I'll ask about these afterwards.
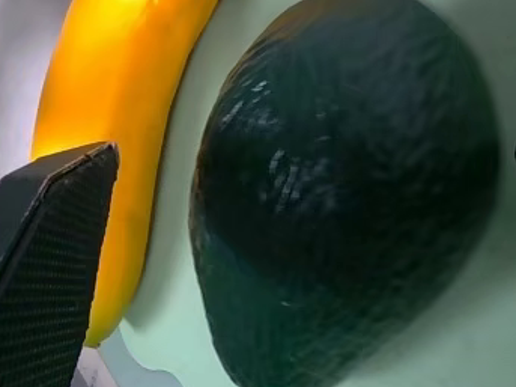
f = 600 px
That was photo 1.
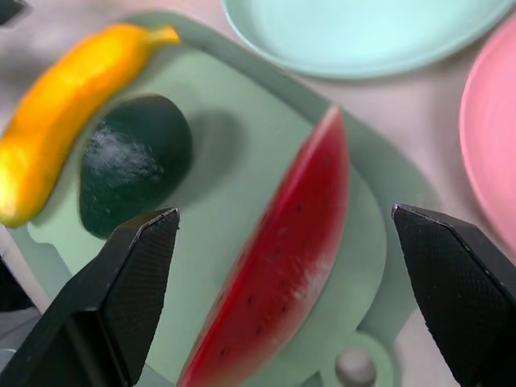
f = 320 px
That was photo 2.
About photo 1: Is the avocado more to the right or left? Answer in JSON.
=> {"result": "right"}
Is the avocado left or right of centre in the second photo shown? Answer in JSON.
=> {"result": "left"}
